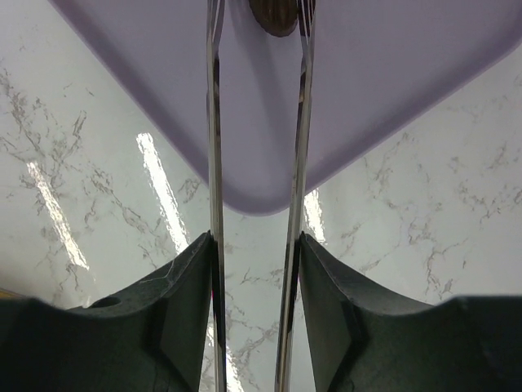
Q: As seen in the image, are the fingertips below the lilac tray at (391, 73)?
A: yes
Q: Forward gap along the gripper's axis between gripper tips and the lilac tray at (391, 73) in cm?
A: 10.0 cm
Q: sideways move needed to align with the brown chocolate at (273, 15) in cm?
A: right by 1.0 cm
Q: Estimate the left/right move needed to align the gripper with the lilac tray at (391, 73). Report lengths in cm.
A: right by 8.3 cm
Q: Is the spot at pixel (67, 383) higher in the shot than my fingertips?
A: no
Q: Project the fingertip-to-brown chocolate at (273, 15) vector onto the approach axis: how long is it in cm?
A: 10.2 cm
